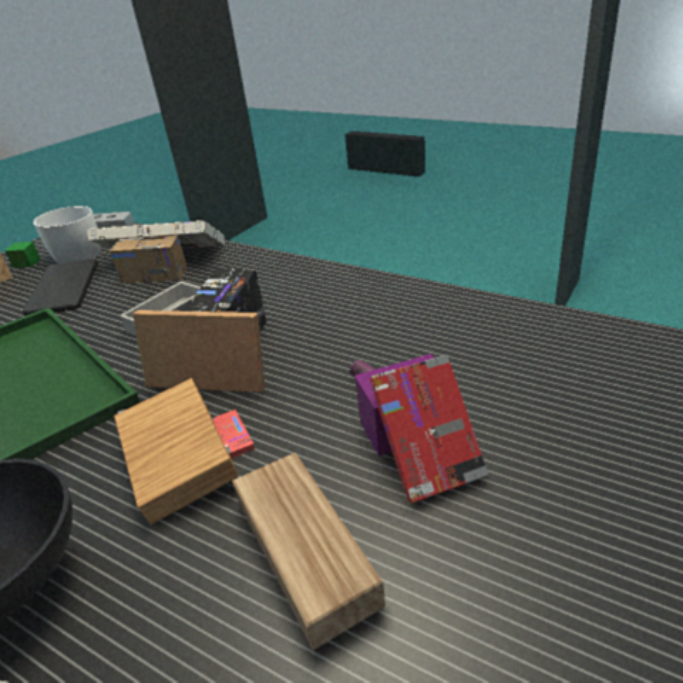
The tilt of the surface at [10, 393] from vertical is 90 degrees.
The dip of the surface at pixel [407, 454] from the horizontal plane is 45 degrees.
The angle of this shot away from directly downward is 57 degrees.
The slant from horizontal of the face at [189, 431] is 9 degrees.
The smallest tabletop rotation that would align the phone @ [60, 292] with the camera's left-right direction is 80 degrees.
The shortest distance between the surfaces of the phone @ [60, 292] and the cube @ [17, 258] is 3.9 centimetres.
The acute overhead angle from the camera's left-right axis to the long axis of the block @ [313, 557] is 63 degrees.
